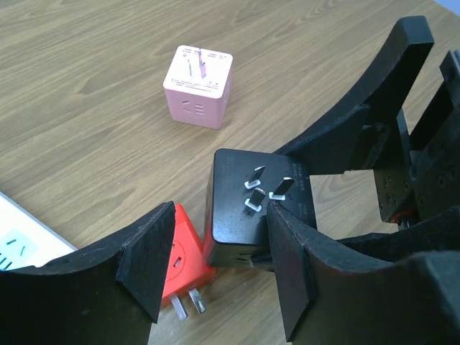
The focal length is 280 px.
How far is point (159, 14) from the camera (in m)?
0.408
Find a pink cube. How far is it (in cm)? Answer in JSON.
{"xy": [197, 85], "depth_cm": 27.6}
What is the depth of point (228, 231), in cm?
14.7
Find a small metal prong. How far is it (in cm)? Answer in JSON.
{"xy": [194, 294], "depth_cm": 21.7}
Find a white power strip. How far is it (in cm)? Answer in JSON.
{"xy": [29, 244], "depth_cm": 22.9}
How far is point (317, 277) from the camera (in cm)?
6.8
